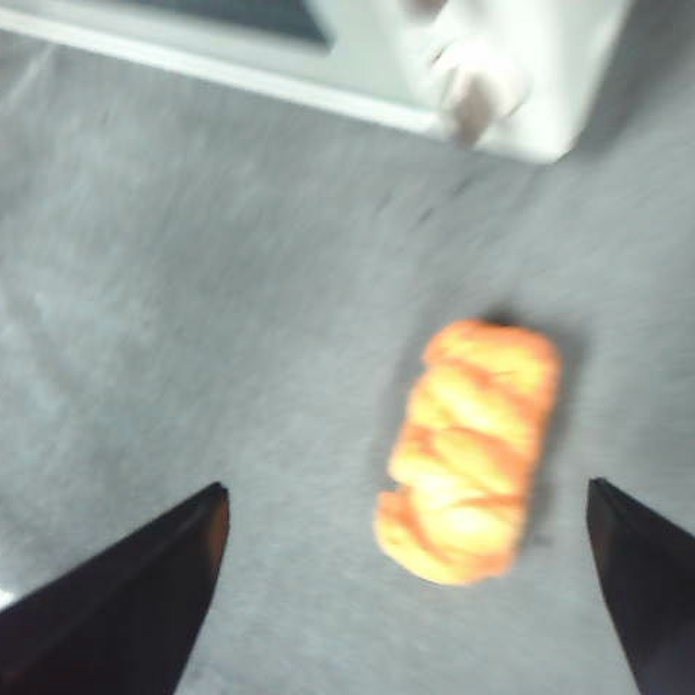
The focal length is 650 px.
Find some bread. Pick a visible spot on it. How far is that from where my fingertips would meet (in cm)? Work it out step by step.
Where the fingertips would meet: pixel (412, 502), depth ~ 12.3 cm
Bread: pixel (471, 449), depth ~ 26.2 cm
Forward = object depth - fingertip depth = 26.2 - 12.3 = 13.9 cm
Right of the fingertips ~ 2.5 cm
Down from the fingertips ~ 1.2 cm
Total distance = sqrt(forward**2 + right**2 + down**2) = sqrt(13.9**2 + 2.5**2 + 1.2**2) = 14.2 cm
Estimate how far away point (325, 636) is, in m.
0.295
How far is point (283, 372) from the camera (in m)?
0.331
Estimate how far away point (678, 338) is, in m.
0.286
